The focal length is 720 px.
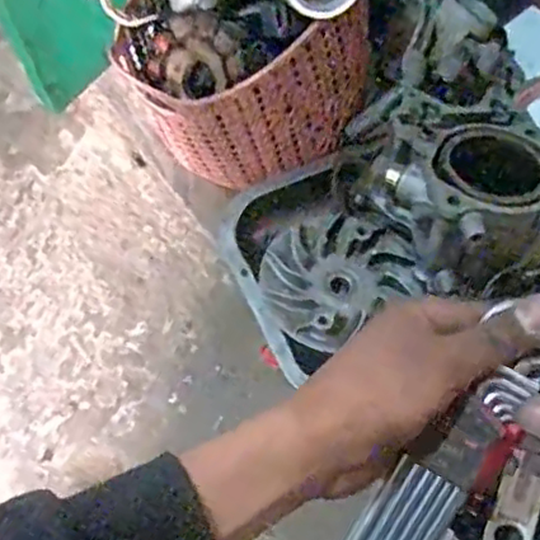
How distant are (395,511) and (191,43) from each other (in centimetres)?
34.1

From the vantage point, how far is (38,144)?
2.561 ft

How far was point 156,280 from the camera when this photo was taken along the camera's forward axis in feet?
2.286

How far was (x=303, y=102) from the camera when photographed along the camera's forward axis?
0.509m

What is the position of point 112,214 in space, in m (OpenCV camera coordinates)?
(-0.160, -0.056, 0.739)

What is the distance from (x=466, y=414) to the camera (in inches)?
12.18

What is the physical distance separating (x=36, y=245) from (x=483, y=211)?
0.460 m

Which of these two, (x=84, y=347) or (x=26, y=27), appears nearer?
(x=26, y=27)

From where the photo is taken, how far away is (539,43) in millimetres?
627

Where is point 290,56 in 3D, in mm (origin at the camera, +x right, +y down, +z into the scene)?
(13, -136, 479)

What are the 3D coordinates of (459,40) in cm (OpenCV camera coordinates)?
(14.1, -16.9, 55.1)

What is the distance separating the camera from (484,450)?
0.309 meters

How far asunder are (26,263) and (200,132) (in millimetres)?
297

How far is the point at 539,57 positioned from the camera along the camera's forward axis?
625 millimetres

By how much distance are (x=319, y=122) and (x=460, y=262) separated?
148 millimetres

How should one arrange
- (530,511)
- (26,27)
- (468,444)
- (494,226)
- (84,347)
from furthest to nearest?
(84,347), (26,27), (494,226), (530,511), (468,444)

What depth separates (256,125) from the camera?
50.1 cm

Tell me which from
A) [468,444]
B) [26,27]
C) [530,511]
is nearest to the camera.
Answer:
[468,444]

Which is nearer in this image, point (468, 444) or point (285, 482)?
point (285, 482)

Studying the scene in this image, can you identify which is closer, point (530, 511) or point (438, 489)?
point (438, 489)

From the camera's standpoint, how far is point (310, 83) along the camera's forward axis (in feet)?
1.654

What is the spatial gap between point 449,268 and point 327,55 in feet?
0.548

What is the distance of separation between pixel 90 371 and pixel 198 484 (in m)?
0.399
